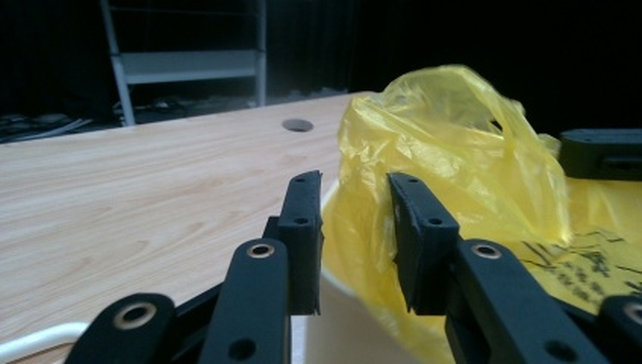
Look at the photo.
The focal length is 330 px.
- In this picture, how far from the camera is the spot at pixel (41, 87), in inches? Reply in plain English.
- The spot at pixel (41, 87) has a depth from the camera of 62.5 in.
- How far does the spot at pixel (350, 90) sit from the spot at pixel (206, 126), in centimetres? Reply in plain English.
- The real-world distance between the spot at pixel (206, 126) and the spot at pixel (350, 90) is approximately 114.1 cm.
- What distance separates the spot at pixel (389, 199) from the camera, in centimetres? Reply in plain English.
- The spot at pixel (389, 199) lies at roughly 10.4 cm from the camera.
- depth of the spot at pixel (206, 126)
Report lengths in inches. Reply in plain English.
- The estimated depth of the spot at pixel (206, 126) from the camera is 18.8 in.
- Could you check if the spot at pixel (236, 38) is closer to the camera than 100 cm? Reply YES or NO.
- NO
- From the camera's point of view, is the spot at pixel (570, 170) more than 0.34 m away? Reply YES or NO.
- NO
